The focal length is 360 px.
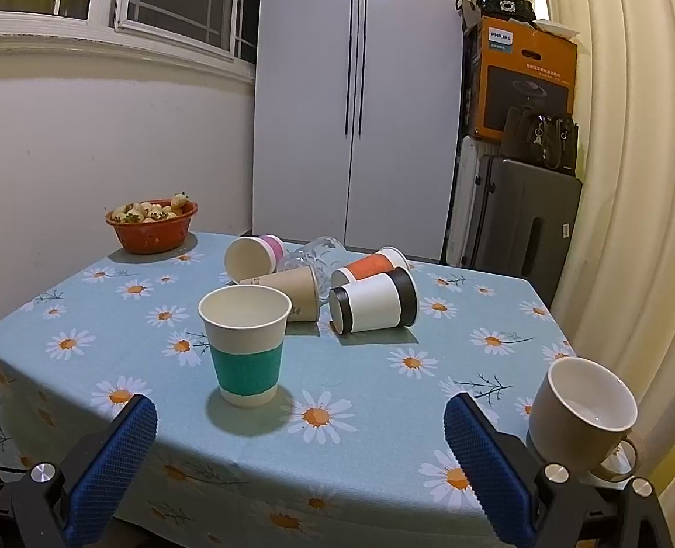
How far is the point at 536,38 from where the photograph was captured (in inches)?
41.56

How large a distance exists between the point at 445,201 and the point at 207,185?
43.69 inches

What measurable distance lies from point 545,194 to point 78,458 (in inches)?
53.71

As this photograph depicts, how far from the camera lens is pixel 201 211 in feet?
4.682

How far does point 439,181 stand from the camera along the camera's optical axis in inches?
65.32

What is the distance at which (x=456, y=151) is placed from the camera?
5.224 ft

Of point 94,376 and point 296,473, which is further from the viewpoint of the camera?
point 94,376

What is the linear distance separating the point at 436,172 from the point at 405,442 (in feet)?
5.144

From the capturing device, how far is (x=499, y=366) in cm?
38.1

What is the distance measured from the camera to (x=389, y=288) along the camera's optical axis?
1.331 feet

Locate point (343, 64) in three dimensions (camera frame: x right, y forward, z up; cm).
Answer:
(5.6, 151.9, 100.9)

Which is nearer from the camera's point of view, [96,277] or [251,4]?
[96,277]

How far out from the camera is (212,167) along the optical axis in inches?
56.98

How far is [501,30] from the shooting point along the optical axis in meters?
1.084

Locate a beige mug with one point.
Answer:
(583, 416)

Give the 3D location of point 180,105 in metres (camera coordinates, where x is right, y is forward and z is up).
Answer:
(-0.547, 1.113, 0.626)

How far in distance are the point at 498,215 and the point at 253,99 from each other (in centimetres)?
132.9

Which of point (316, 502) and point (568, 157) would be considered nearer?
point (316, 502)
